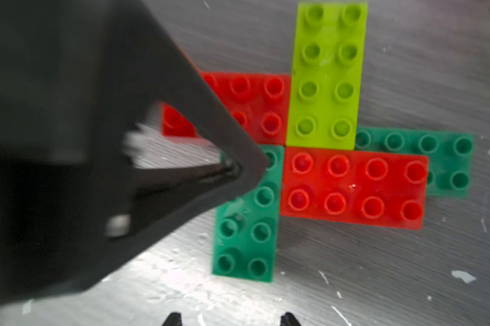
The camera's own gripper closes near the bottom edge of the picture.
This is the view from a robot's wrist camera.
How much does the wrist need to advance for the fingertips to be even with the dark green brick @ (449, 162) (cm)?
4.4 centimeters
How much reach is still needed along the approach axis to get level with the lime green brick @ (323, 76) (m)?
0.053 meters
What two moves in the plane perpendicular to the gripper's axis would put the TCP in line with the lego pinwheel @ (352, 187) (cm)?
5.2 centimeters right / 4.3 centimeters up
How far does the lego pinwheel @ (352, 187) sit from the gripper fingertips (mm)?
74 millimeters
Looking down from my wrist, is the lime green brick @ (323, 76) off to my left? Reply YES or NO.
NO
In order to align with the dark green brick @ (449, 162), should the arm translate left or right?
Right
